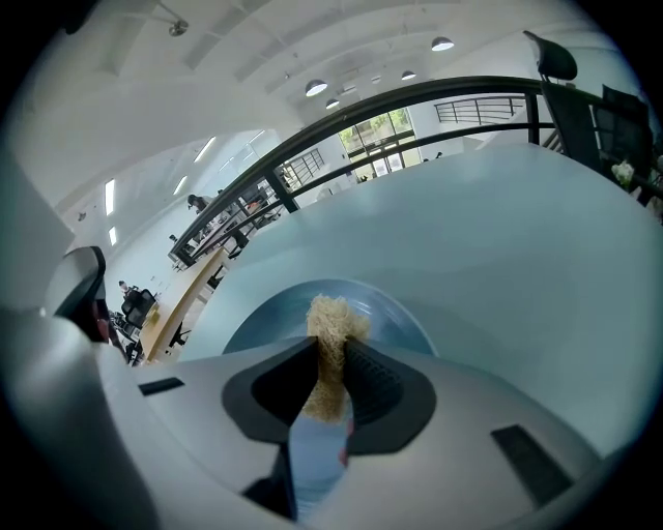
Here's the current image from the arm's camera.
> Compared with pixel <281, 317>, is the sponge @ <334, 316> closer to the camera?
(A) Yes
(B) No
(A) Yes
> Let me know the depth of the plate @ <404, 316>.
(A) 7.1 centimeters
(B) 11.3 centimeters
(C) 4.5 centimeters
(B) 11.3 centimeters
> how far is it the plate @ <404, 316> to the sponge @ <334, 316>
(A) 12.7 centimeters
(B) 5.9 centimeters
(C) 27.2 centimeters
(B) 5.9 centimeters
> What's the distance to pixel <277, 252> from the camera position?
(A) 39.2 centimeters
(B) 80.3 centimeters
(A) 39.2 centimeters
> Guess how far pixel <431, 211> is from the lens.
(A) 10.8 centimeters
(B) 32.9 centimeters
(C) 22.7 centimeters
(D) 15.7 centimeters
(C) 22.7 centimeters
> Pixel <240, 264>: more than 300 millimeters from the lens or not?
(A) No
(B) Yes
(B) Yes
